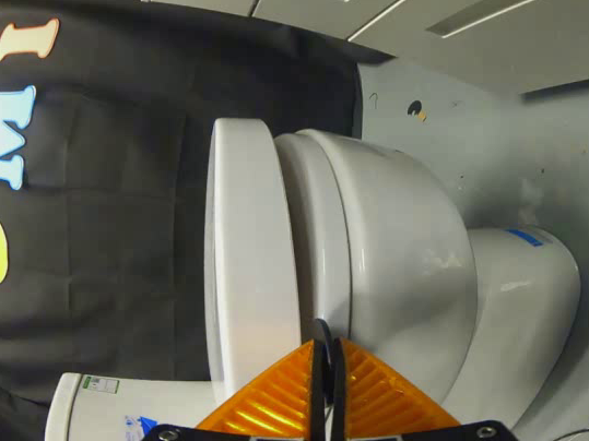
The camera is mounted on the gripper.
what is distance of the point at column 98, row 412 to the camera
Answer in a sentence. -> Its depth is about 41.6 centimeters.
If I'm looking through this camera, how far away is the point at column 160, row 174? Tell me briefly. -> Around 102.0 centimeters.
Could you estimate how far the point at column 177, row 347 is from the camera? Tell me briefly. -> Around 103.0 centimeters.
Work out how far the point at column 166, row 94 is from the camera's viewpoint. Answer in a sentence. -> That's 101.3 centimeters.
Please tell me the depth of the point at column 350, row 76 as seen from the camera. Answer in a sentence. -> It's 113.7 centimeters away.
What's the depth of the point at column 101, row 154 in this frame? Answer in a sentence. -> It's about 97.9 centimeters away.
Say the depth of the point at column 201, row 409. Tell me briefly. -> Roughly 48.1 centimeters from the viewpoint.
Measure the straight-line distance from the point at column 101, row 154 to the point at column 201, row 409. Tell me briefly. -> Around 87.6 centimeters, point to point.
